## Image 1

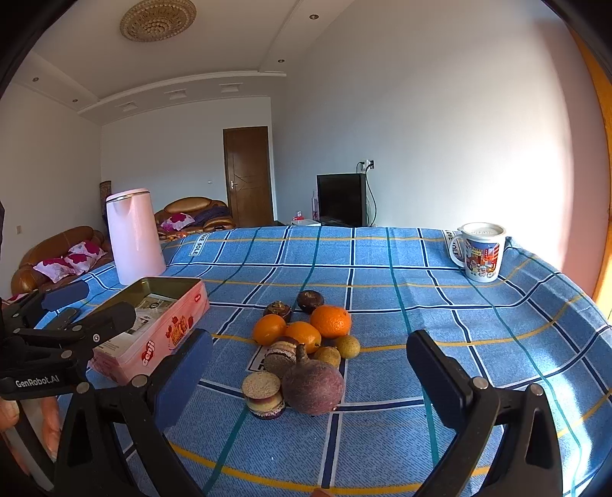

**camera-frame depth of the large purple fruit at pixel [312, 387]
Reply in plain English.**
The large purple fruit at pixel [312, 387] sits about 15.3 centimeters away.

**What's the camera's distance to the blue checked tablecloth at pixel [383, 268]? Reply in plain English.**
Depth: 44.9 centimeters.

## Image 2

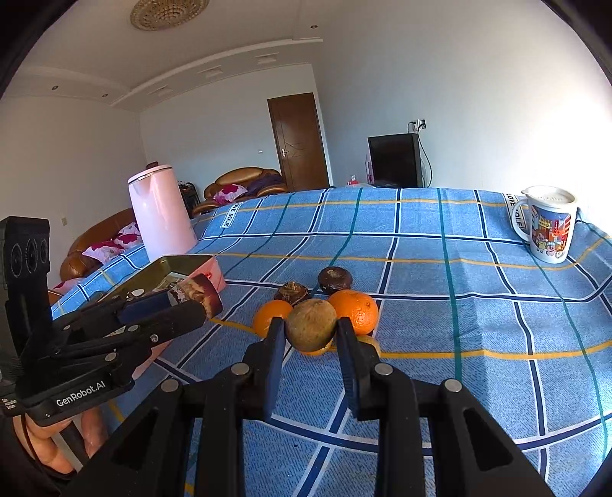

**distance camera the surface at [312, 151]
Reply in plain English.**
Depth: 420.8 centimeters.

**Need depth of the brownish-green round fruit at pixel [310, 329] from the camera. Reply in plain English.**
About 11.0 centimeters from the camera.

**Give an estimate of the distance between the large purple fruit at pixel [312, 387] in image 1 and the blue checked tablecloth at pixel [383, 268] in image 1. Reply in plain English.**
They're about 33.9 centimeters apart.

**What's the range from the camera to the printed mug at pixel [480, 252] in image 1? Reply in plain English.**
Maybe 34.2 centimeters.

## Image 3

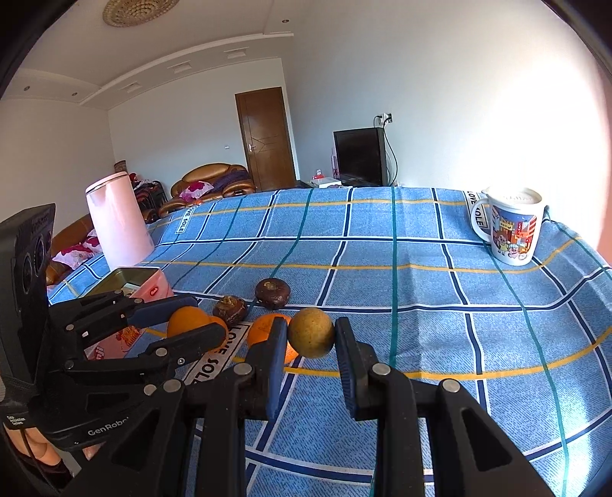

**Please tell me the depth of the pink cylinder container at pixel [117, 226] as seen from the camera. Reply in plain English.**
Roughly 38.7 centimeters from the viewpoint.

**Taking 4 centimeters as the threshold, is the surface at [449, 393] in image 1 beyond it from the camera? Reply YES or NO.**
YES

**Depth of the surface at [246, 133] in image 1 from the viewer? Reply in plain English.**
The camera is 397.3 centimeters from the surface at [246, 133] in image 1.

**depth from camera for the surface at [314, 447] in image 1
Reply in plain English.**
Roughly 13.7 centimeters from the viewpoint.

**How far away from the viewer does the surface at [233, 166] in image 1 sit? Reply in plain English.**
That's 409.1 centimeters.

